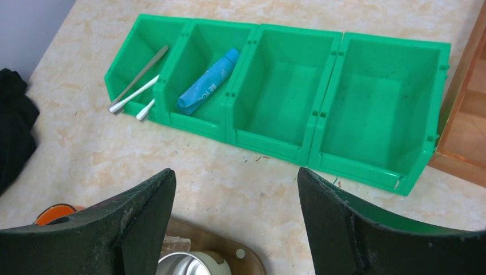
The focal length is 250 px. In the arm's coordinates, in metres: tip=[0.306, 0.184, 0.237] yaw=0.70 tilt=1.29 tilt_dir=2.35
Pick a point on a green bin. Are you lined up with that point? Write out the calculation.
Green bin: pixel (286, 146)
Spot straight below the gripper: (282, 215)
Offset right in the image ≈ 0.017 m
Offset up in the image ≈ 0.082 m
Image right, in the arm's axes = (cos(yaw), sin(yaw)) = (cos(0.70), sin(0.70)) = (0.765, 0.644)
Image up, in the arm's axes = (-sin(yaw), cos(yaw)) = (-0.644, 0.765)
Move = offset right × image right + offset up × image up = 0.017 × (0.765, 0.644) + 0.082 × (-0.644, 0.765) = (-0.040, 0.074) m
New position = tip + move = (0.306, 0.184) + (-0.040, 0.074) = (0.266, 0.258) m
Length of the move = √((-0.040)² + 0.074²) = 0.084 m
Lined up (within 0.02 m)? 0.084 ≥ 0.02, so no
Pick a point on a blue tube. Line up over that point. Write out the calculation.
Blue tube: pixel (209, 80)
Spot straight below the gripper: (282, 215)
Offset right in the image ≈ -0.105 m
Offset up in the image ≈ 0.220 m
Image right, in the arm's axes = (cos(yaw), sin(yaw)) = (cos(0.70), sin(0.70)) = (0.765, 0.644)
Image up, in the arm's axes = (-sin(yaw), cos(yaw)) = (-0.644, 0.765)
Move = offset right × image right + offset up × image up = -0.105 × (0.765, 0.644) + 0.220 × (-0.644, 0.765) = (-0.222, 0.101) m
New position = tip + move = (0.306, 0.184) + (-0.222, 0.101) = (0.084, 0.285) m
Length of the move = √((-0.222)² + 0.101²) = 0.244 m
Lined up to begin with (within 0.02 m)? 0.244 ≥ 0.02, so no
